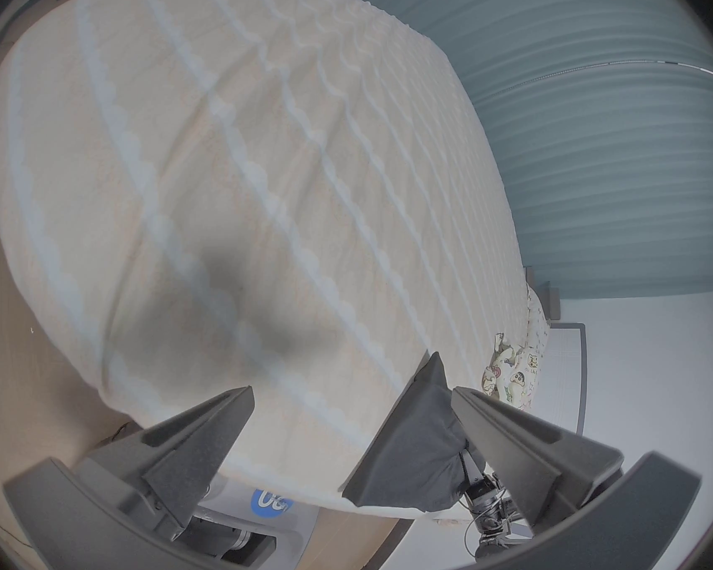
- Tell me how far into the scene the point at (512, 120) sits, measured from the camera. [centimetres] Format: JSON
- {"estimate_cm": 91.3}
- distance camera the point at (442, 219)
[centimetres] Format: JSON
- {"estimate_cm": 34.0}
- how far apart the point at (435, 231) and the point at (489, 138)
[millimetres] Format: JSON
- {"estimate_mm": 1321}
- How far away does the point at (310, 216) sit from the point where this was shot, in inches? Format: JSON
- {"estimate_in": 6.5}
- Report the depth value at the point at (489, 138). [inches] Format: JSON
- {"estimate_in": 41.8}
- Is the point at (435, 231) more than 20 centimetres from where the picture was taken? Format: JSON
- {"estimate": true}
